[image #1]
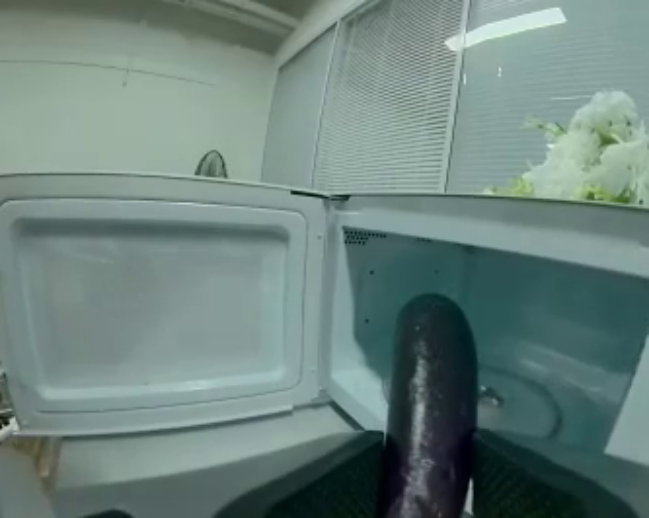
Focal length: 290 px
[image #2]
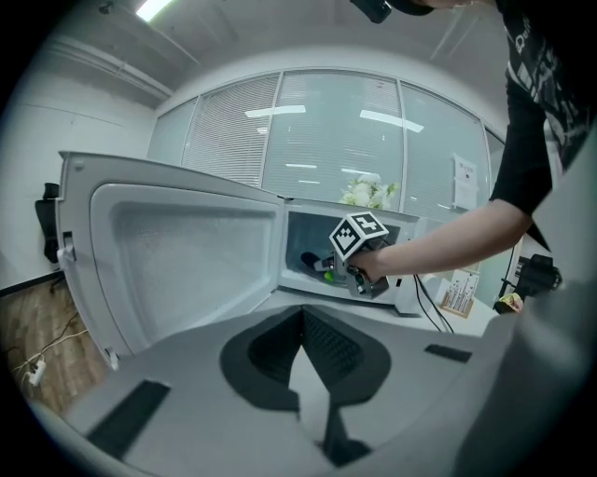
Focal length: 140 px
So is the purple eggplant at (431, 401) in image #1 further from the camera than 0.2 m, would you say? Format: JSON {"result": false}
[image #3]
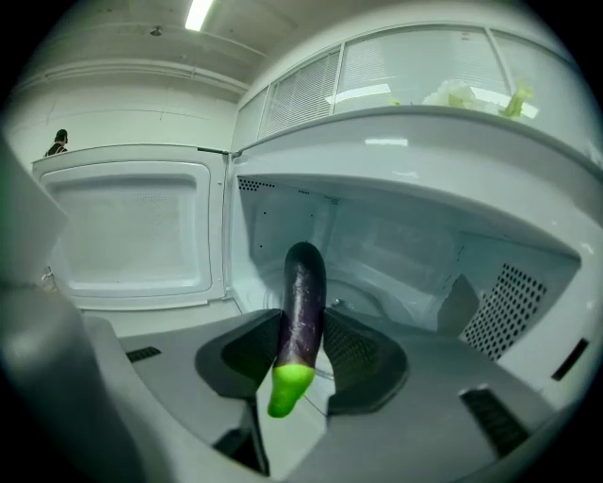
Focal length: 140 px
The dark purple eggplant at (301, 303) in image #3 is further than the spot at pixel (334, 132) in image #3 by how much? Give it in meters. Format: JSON {"result_m": 0.037}
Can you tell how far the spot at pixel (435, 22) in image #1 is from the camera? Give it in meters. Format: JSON {"result_m": 1.075}
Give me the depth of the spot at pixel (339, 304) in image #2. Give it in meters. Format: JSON {"result_m": 0.342}
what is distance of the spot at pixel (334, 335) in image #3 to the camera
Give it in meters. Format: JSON {"result_m": 0.084}
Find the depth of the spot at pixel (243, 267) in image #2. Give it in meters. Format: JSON {"result_m": 0.244}
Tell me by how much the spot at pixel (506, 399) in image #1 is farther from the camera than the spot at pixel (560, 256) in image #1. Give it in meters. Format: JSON {"result_m": 0.143}
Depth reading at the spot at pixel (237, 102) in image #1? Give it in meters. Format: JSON {"result_m": 2.718}
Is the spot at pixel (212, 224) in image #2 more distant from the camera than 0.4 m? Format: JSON {"result": false}
